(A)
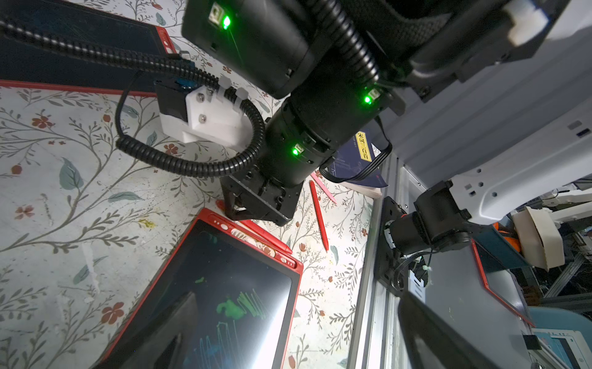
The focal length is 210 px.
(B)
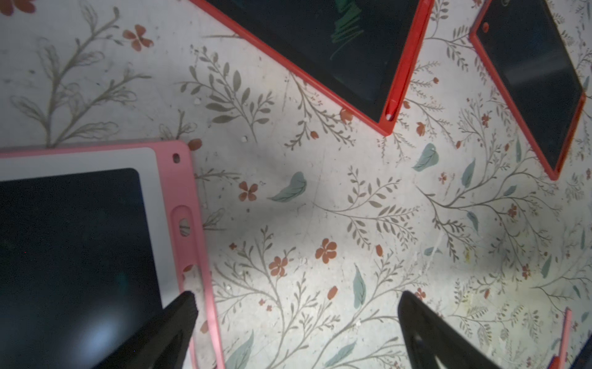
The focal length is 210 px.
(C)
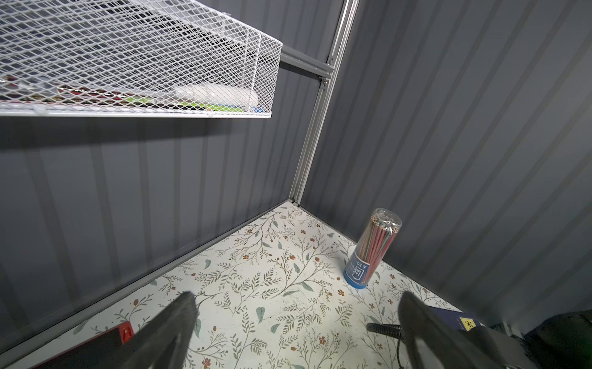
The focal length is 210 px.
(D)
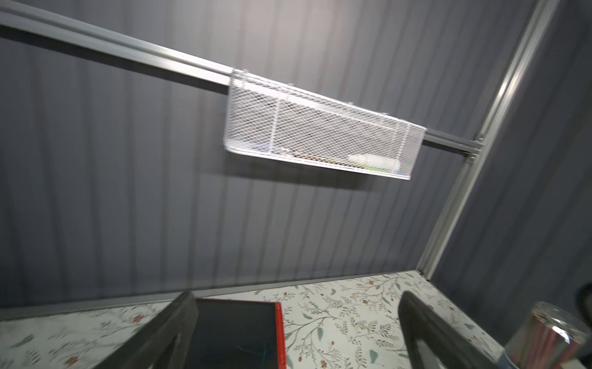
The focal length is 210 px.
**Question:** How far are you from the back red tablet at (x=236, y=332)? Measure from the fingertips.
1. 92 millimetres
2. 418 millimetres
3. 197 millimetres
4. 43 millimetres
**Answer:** 2

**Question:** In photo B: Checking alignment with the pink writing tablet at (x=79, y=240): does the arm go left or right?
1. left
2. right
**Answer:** 1

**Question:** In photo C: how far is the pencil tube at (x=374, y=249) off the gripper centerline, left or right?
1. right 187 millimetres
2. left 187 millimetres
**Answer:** 1

